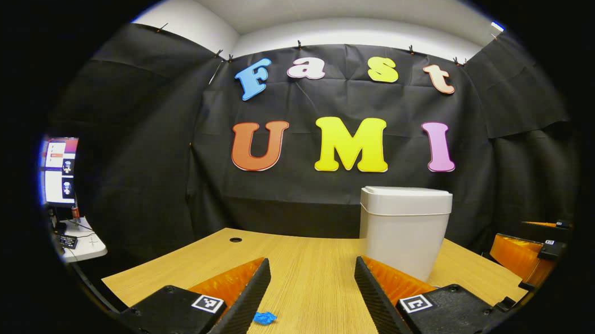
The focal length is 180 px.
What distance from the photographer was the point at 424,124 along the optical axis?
0.79m

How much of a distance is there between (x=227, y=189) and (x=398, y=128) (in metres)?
0.95

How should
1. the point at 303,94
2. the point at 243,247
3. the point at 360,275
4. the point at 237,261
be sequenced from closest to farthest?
the point at 360,275, the point at 237,261, the point at 243,247, the point at 303,94

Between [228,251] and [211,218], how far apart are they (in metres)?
0.40

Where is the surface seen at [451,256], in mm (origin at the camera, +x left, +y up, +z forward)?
(-555, -357, 392)

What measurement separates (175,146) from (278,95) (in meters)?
0.64

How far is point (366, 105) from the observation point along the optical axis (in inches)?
34.65

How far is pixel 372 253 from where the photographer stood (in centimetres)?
30.1

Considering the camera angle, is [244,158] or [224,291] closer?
[224,291]

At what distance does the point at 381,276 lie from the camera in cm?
9.4

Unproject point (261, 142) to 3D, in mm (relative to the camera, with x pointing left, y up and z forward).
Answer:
(184, 143, 896)

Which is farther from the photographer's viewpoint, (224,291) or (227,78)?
(227,78)

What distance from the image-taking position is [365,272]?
10.2cm

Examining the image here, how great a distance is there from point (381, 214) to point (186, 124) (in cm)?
104.9

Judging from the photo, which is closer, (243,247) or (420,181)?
(243,247)

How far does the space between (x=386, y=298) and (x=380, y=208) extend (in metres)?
0.27

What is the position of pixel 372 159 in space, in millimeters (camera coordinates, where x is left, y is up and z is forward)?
(-357, 48, 817)

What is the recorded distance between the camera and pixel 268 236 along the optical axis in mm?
722

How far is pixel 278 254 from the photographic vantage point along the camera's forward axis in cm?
53.1

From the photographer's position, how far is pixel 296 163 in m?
0.85

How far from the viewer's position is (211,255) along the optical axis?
18.68 inches

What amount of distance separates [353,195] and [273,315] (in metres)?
0.65

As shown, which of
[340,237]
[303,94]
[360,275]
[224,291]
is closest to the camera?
[224,291]
